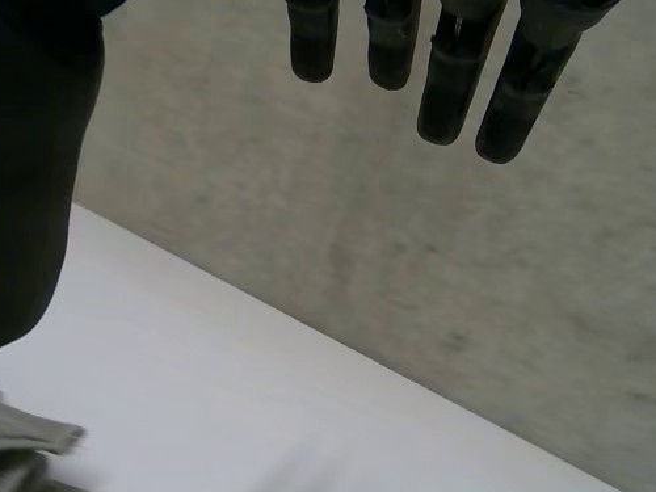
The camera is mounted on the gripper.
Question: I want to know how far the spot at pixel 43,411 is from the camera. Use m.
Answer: 0.337 m

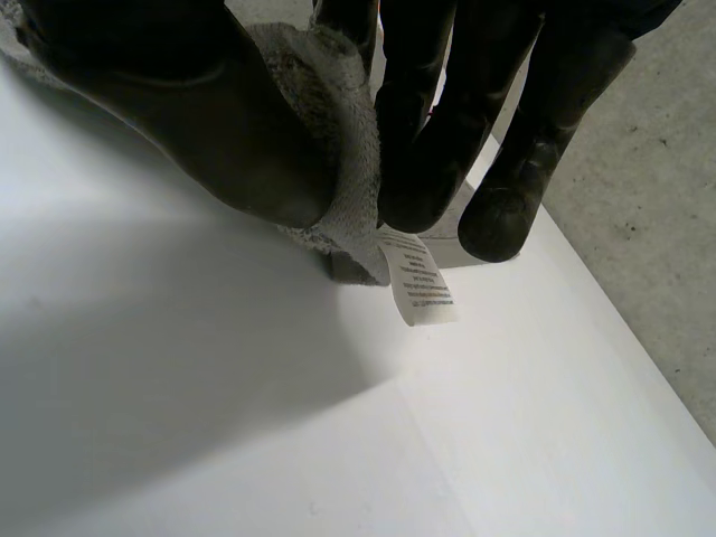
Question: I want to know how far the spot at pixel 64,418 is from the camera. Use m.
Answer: 0.106 m

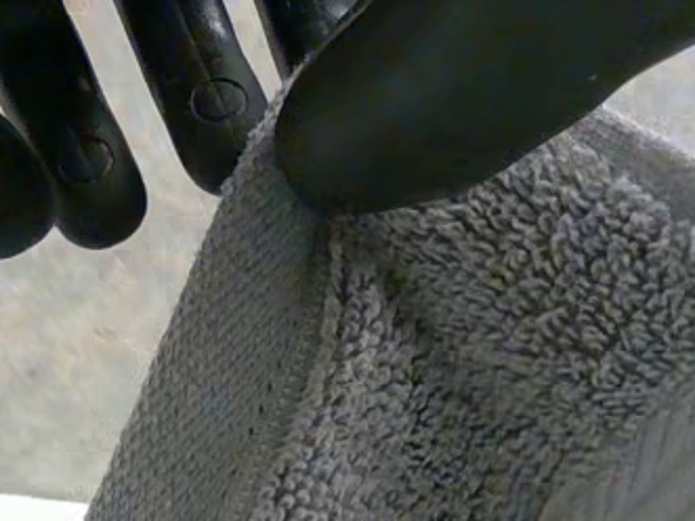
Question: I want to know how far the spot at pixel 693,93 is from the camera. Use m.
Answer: 0.961 m

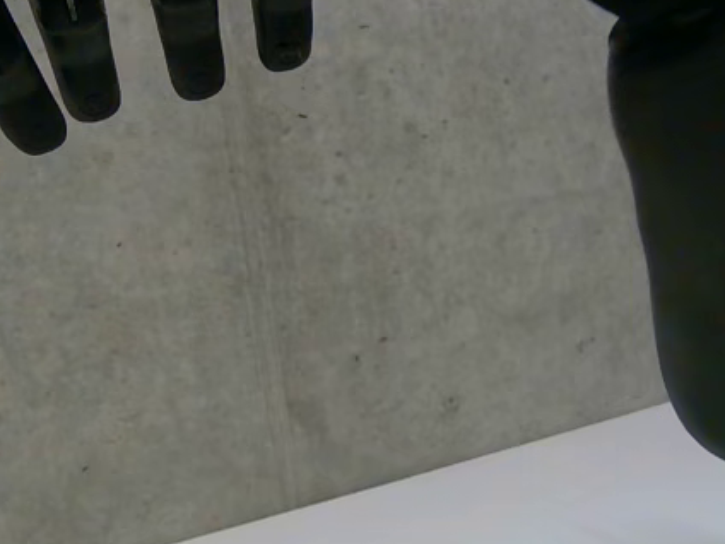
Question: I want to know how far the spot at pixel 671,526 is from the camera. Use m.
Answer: 0.595 m

